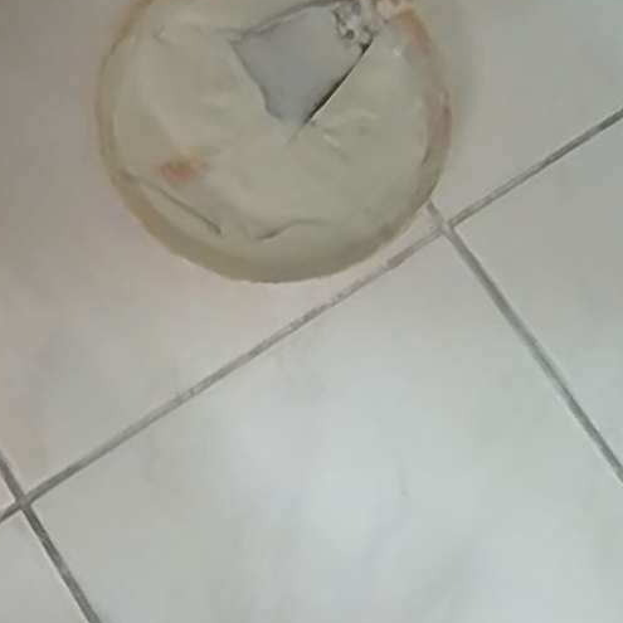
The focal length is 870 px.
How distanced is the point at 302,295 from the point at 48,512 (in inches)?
7.81

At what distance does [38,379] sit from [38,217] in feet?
0.333

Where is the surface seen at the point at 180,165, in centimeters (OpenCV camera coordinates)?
(-8.2, -9.1, 53.1)

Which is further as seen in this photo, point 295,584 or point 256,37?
point 256,37

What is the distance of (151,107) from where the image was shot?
0.533m

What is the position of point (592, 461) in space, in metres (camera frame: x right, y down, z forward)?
(0.160, 0.087, 0.541)

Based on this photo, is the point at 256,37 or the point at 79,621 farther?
the point at 256,37

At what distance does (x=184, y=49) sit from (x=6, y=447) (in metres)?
0.271

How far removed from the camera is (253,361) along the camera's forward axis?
523 millimetres

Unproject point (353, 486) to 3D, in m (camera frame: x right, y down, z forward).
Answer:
(0.022, 0.101, 0.514)

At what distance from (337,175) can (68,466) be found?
0.795ft

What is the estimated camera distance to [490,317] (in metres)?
0.551

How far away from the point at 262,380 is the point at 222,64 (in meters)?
0.201

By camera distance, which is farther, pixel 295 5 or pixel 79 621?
pixel 295 5

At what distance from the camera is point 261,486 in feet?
1.669

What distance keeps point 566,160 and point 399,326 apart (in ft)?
0.512

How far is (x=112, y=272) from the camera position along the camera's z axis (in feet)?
1.705

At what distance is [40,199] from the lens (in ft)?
1.705

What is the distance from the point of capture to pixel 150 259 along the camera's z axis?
1.722 feet

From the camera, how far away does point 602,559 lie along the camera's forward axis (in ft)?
1.735

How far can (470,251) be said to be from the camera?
0.560m
